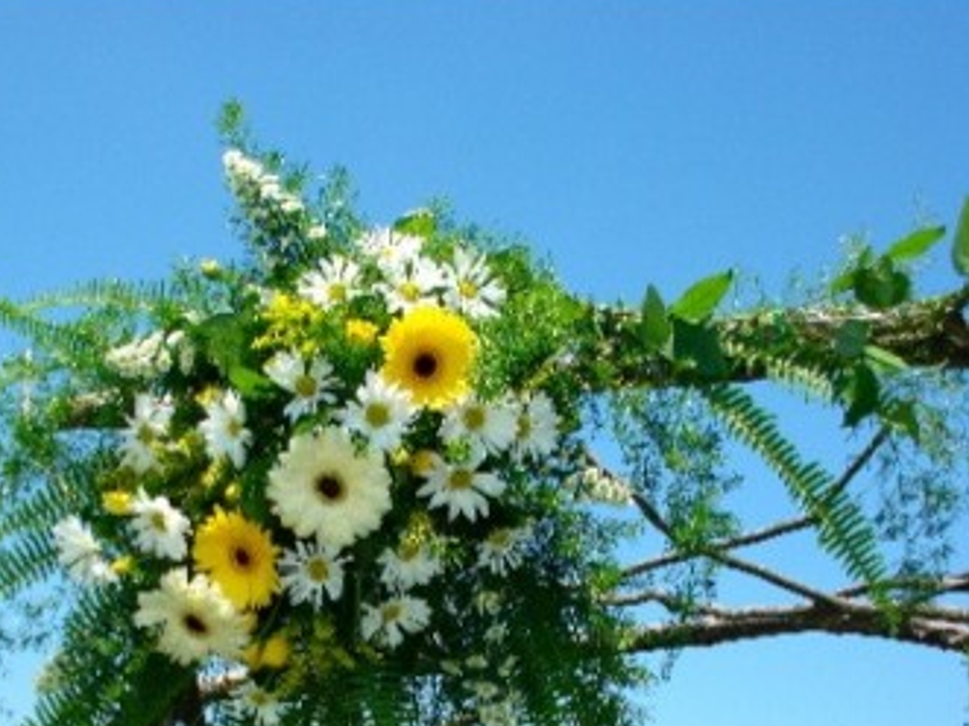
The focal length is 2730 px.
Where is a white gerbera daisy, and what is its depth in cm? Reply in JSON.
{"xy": [329, 487], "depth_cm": 231.8}
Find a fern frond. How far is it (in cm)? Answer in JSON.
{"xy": [803, 484], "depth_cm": 238.4}
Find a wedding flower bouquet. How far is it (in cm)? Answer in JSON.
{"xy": [349, 510], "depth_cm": 231.6}
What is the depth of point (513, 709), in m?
2.51
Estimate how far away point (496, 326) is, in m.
2.44
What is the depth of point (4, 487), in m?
2.57
